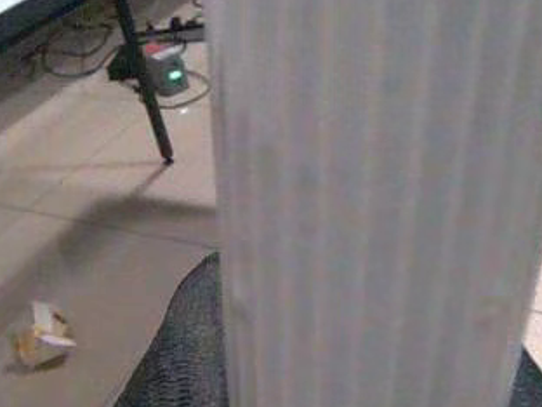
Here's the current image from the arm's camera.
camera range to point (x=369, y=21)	0.048 m
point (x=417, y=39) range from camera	0.048 m
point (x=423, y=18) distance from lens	0.048 m
